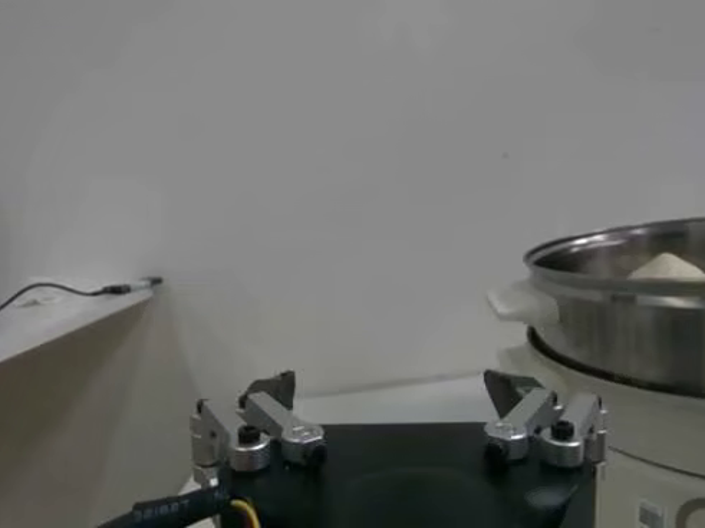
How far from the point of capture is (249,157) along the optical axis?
694 mm

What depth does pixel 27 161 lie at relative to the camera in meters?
0.712

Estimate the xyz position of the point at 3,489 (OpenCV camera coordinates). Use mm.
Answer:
(-584, 378, 797)

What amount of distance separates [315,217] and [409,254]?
0.151 metres

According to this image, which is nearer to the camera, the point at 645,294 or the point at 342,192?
the point at 645,294

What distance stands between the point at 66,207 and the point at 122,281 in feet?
0.452

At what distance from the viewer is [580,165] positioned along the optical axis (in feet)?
2.199

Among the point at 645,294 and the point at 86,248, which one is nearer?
the point at 645,294

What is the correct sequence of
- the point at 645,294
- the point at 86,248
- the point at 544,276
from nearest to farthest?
the point at 645,294 < the point at 544,276 < the point at 86,248

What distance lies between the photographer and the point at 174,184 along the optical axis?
0.706 metres

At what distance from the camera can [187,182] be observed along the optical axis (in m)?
0.705

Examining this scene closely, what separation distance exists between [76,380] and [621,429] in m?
0.772

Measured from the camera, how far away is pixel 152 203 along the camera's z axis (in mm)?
712

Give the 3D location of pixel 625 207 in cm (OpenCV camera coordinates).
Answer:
(40.0, -8.3, 67.6)

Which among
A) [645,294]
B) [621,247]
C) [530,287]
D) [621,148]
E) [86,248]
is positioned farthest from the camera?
[86,248]

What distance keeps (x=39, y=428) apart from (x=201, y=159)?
51.7 centimetres

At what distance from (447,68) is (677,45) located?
0.318m

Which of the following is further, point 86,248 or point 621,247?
point 86,248

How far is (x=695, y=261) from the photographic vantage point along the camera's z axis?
48.2cm

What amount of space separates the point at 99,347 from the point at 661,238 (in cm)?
78.9

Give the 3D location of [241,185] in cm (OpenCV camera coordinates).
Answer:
(-16.2, -11.5, 70.1)

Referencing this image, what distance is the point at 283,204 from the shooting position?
2.305ft

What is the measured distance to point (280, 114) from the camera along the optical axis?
683mm
